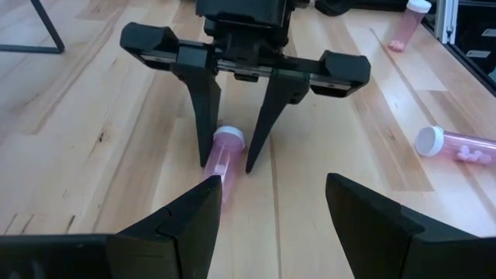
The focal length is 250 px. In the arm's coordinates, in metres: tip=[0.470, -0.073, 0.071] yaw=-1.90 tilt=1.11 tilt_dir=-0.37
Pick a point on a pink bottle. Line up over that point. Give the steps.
Pink bottle: at (470, 149)
Going straight down, the gripper lands at: (257, 249)
Offset right in the image ~ 0.189 m
Offset up in the image ~ 0.086 m
Image right, in the arm's axes = (cos(yaw), sin(yaw)) = (cos(-1.90), sin(-1.90)) = (-0.323, -0.946)
Image up, in the arm's axes = (-sin(yaw), cos(yaw)) = (0.946, -0.323)
Move = offset right * image right + offset up * image up = 0.189 * (-0.323, -0.946) + 0.086 * (0.946, -0.323) = (0.020, -0.207) m
New position = tip + move = (0.470, -0.073) + (0.020, -0.207) = (0.490, -0.280) m
Length of the move = sqrt(0.020**2 + (-0.207)**2) = 0.208 m
Lined up before moving (within 0.02 m)? 0.208 >= 0.02, so no
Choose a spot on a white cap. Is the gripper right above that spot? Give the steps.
White cap: at (429, 142)
Going straight down, the gripper lands at: (257, 249)
Offset right in the image ~ 0.151 m
Offset up in the image ~ 0.090 m
Image right, in the arm's axes = (cos(yaw), sin(yaw)) = (cos(-1.90), sin(-1.90)) = (-0.323, -0.946)
Image up, in the arm's axes = (-sin(yaw), cos(yaw)) = (0.946, -0.323)
Move = offset right * image right + offset up * image up = 0.151 * (-0.323, -0.946) + 0.090 * (0.946, -0.323) = (0.036, -0.172) m
New position = tip + move = (0.470, -0.073) + (0.036, -0.172) = (0.506, -0.245) m
Length of the move = sqrt(0.036**2 + (-0.172)**2) = 0.176 m
Lined up (within 0.02 m)? 0.176 >= 0.02, so no
